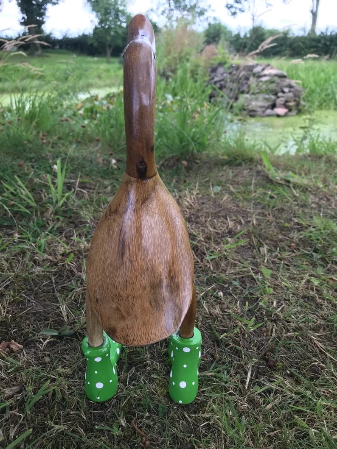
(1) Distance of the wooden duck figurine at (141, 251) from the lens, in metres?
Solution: about 0.38 metres
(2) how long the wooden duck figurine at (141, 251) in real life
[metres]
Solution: about 0.35 metres
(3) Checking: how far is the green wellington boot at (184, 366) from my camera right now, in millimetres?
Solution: about 487 millimetres
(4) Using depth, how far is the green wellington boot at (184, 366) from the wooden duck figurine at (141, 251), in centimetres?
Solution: about 18 centimetres
